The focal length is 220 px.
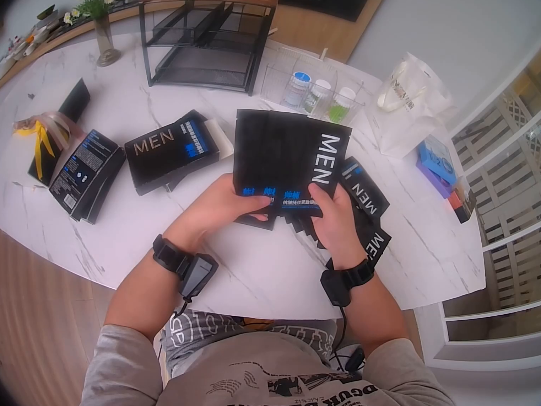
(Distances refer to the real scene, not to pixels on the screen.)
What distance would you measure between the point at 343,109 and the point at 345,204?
299 millimetres

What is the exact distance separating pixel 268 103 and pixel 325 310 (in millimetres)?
512

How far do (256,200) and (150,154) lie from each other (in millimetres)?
217

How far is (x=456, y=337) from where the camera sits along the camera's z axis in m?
1.18

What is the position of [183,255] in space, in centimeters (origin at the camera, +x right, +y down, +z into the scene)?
(-12.8, 7.8, 29.7)

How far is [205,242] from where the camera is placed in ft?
1.23

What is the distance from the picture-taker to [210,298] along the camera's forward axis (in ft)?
1.13

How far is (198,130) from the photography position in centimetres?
38.4

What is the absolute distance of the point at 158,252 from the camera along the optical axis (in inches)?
11.04

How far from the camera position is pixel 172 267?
0.28 meters

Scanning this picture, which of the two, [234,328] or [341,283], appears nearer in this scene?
[341,283]

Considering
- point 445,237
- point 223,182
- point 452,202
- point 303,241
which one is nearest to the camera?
point 223,182

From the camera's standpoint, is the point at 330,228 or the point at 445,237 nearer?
the point at 330,228

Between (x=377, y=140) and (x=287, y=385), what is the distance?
2.111 feet

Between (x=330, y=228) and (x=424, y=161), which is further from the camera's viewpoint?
(x=424, y=161)

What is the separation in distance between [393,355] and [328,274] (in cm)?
19.0

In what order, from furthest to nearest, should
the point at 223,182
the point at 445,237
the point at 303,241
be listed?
the point at 445,237, the point at 303,241, the point at 223,182

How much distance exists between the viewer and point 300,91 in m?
0.49

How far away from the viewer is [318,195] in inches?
13.08

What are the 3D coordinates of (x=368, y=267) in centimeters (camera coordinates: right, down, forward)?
(16.3, 10.8, 32.9)

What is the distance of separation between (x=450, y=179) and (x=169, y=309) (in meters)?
0.87

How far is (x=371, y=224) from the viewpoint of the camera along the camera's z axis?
1.493 feet

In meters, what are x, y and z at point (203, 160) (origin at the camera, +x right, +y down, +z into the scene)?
(-0.119, -0.074, 0.370)
